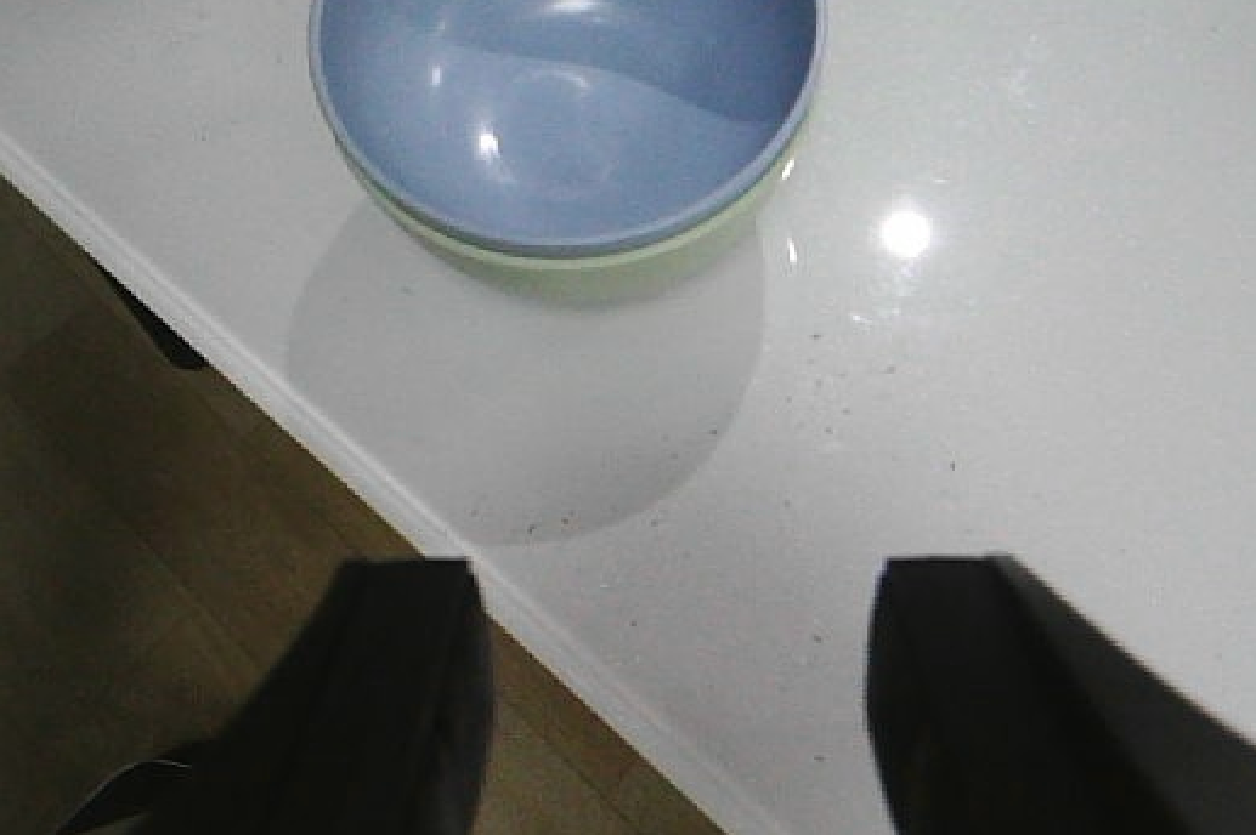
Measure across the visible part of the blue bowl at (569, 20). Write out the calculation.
True size ≈ 13.0 cm
Opposite edges: (312, 40), (819, 40)
Size in pixels = 819 − 312 = 507 px
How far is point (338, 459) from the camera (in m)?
0.34
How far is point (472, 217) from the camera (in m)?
0.34
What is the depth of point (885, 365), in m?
0.34
